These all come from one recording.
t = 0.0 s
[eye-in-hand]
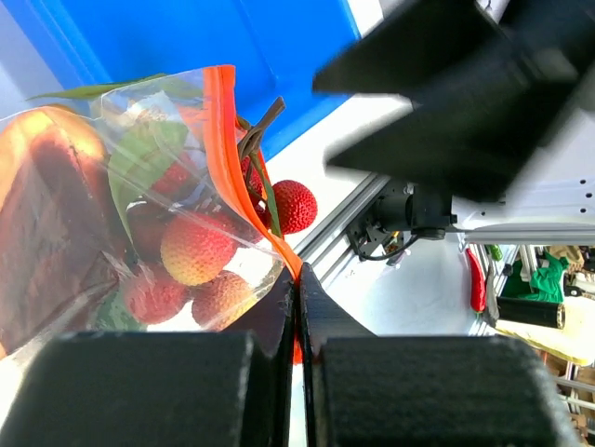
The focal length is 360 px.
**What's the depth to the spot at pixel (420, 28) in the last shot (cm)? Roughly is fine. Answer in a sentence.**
The spot at pixel (420, 28) in the last shot has a depth from the camera of 19 cm.

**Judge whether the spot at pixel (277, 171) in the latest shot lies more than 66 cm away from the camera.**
no

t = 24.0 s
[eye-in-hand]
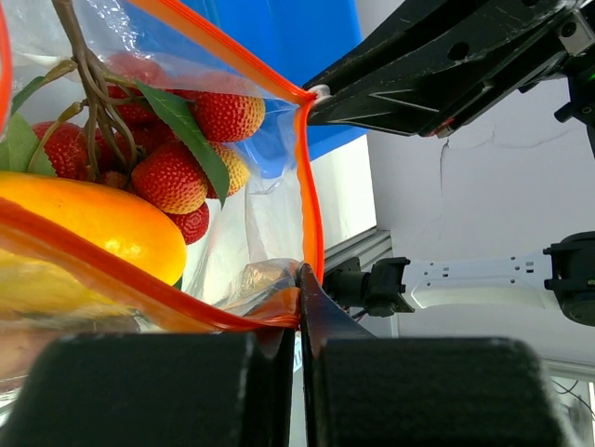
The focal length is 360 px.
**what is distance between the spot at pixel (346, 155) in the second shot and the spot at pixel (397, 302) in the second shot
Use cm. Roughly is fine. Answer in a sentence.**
The spot at pixel (346, 155) in the second shot and the spot at pixel (397, 302) in the second shot are 31 cm apart.

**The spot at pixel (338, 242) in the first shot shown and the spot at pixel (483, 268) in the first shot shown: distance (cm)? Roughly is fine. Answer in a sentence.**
The spot at pixel (338, 242) in the first shot shown and the spot at pixel (483, 268) in the first shot shown are 59 cm apart.

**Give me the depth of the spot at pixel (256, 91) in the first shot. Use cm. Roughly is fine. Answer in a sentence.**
The range from the camera to the spot at pixel (256, 91) in the first shot is 46 cm.

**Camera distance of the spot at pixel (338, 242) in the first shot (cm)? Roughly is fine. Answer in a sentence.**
Looking through the camera, the spot at pixel (338, 242) in the first shot is about 57 cm away.

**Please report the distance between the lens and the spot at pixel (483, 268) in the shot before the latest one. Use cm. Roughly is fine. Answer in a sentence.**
The distance from the camera to the spot at pixel (483, 268) in the shot before the latest one is 96 cm.

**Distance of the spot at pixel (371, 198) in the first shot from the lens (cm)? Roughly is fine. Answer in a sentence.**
Seen from the camera, the spot at pixel (371, 198) in the first shot lies at a depth of 62 cm.

